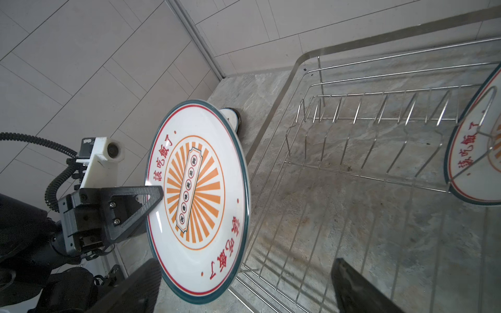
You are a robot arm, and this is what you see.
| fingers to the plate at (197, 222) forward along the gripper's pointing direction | 7 cm |
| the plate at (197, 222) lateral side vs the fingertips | left |
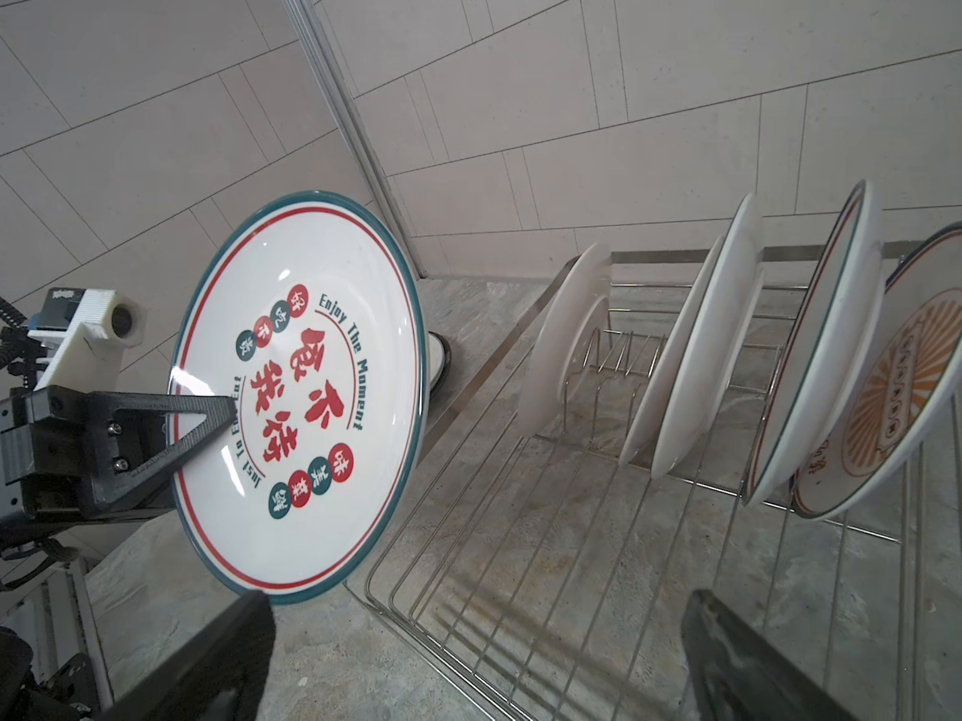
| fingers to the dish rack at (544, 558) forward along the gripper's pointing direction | 19 cm |
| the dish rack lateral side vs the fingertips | right |
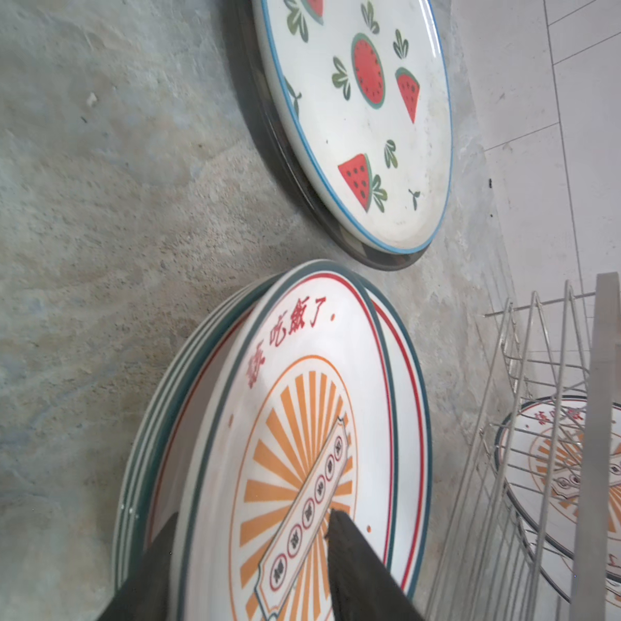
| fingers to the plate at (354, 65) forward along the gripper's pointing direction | 19 cm |
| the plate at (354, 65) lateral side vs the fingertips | right |
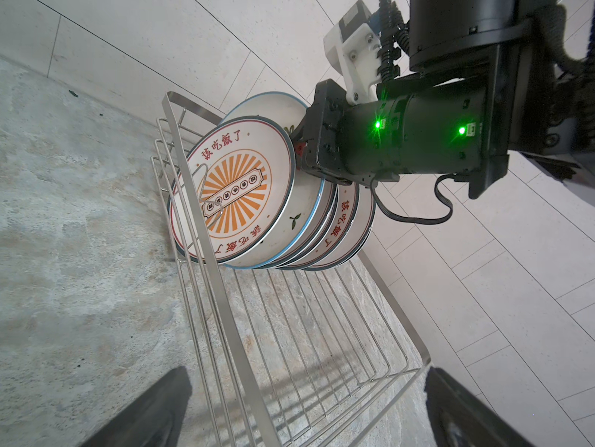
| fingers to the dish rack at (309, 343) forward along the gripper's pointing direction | 21 cm |
